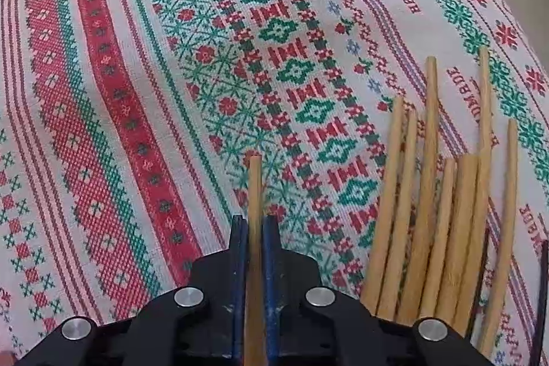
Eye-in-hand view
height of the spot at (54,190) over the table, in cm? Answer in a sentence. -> It's 0 centimeters up.
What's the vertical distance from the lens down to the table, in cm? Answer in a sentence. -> It's 13 centimeters up.
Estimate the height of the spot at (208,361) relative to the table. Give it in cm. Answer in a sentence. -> It's 7 centimeters up.
